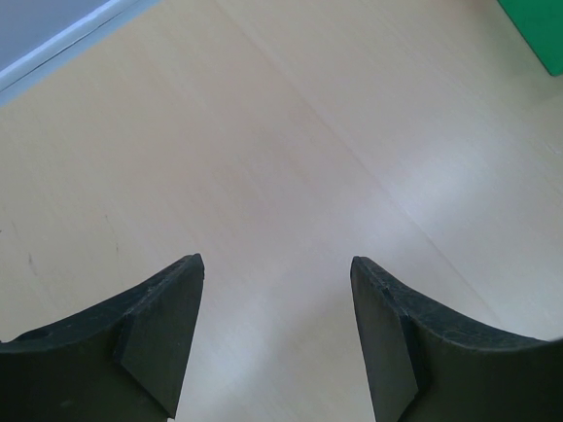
What's the distance to the spot at pixel column 338, row 314 from the camera position?
(A) 58.5 cm (B) 30.5 cm (C) 15.9 cm
B
Which one is closer to the lens, the spot at pixel column 196, row 299 or the spot at pixel column 198, row 419, in this image?
(A) the spot at pixel column 198, row 419 (B) the spot at pixel column 196, row 299
B
Tell me the distance from the viewpoint to the spot at pixel column 285, row 144.
(A) 17.0 cm (B) 34.7 cm
B
